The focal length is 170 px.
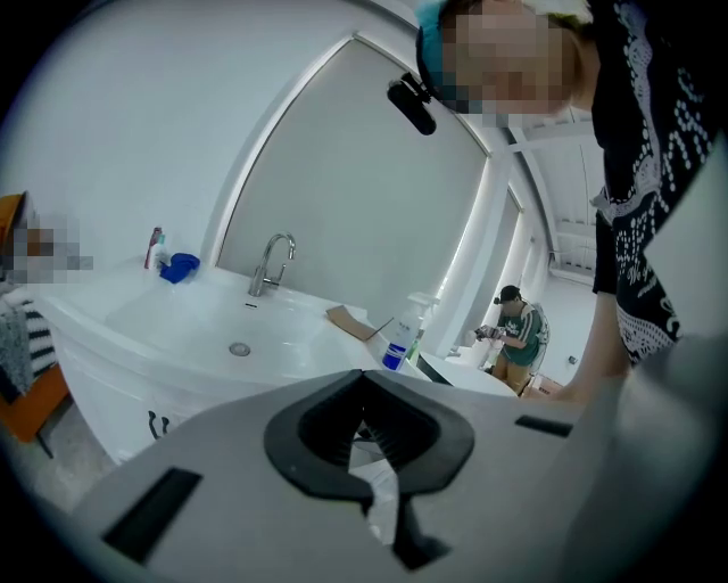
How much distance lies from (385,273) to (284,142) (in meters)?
0.934

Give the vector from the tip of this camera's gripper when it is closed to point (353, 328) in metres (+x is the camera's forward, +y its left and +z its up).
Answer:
(0.562, 0.040, -0.113)

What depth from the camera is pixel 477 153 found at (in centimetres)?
117.6

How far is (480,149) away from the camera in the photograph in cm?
118.4

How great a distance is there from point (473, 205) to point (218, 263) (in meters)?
1.924

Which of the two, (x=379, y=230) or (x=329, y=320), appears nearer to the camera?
(x=329, y=320)

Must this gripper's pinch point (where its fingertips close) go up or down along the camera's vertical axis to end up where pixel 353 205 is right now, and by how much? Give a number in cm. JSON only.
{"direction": "up", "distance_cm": 50.3}

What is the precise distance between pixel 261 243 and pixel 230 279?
265mm

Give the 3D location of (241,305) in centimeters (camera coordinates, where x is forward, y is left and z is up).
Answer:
(51.3, 40.7, -6.5)

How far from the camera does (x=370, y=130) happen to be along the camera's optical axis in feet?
2.597

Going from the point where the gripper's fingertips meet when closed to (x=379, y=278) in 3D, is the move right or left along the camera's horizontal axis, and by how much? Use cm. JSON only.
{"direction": "right", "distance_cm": 10.8}

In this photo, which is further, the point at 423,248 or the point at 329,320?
the point at 423,248

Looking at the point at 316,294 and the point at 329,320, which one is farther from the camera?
the point at 316,294

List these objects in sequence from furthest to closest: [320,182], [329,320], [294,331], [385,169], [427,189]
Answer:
1. [427,189]
2. [385,169]
3. [320,182]
4. [329,320]
5. [294,331]

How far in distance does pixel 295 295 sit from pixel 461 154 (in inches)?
65.32

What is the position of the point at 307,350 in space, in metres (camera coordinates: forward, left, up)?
(0.496, 0.165, -0.195)

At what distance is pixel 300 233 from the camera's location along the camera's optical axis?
32.36 inches

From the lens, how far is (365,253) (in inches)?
39.61

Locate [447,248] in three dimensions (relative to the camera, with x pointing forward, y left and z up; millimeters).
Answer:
(1294, -704, 311)

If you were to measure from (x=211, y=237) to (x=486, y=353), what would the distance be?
108.91 inches

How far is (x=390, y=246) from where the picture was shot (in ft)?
3.495

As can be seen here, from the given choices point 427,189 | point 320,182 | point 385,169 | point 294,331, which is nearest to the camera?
point 294,331

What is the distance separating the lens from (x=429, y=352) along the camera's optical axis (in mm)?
1355

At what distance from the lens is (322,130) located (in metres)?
0.700

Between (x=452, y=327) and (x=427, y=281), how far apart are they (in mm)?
448

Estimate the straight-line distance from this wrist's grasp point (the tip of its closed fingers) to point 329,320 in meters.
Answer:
0.596

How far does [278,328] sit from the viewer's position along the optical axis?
52.4cm
